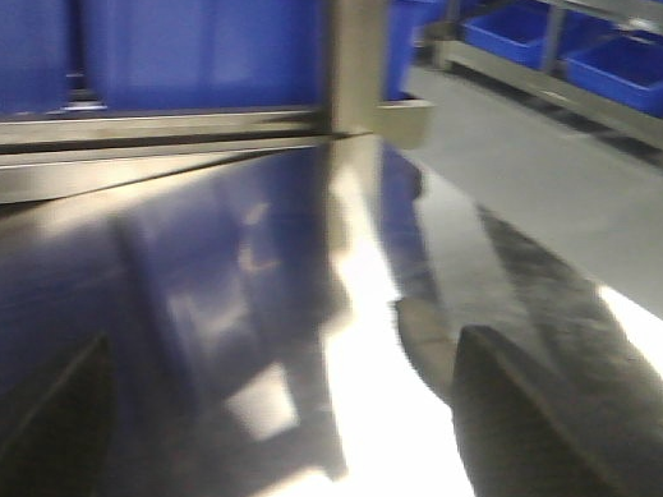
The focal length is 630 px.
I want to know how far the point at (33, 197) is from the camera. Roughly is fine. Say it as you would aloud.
sixty-four centimetres
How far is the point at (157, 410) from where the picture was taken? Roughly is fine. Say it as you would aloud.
forty-one centimetres
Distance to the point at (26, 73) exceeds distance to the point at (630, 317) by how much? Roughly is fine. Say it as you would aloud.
seventeen centimetres
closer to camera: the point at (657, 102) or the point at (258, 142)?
the point at (258, 142)
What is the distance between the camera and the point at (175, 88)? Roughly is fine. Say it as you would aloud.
seventy-six centimetres
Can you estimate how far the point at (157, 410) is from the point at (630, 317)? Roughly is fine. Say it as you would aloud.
thirty-seven centimetres
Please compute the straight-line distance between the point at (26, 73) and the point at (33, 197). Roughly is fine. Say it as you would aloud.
seventeen centimetres
